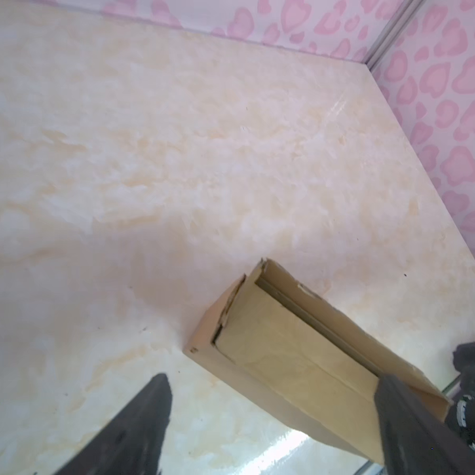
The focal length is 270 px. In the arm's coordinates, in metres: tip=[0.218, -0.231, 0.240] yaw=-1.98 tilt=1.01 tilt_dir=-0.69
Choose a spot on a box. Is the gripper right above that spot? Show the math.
Box: at (289, 352)
Where the gripper would land: (180, 388)
Error right in the picture ≈ 0.049 m
Error up in the picture ≈ 0.021 m
Picture right, in the arm's axes = (cos(yaw), sin(yaw)) = (cos(-1.98), sin(-1.98)) = (-0.398, -0.917)
Picture up, in the arm's axes = (-sin(yaw), cos(yaw)) = (0.917, -0.398)
Move = error right * picture right + error up * picture up = 0.049 * (-0.398, -0.917) + 0.021 * (0.917, -0.398) = (0.000, -0.053) m
Goal = tip + move = (0.218, -0.231) + (0.000, -0.053) = (0.218, -0.284) m
Distance to move = sqrt(0.000^2 + (-0.053)^2) = 0.053 m
Lined up (within 0.02 m)? 0.053 >= 0.02, so no
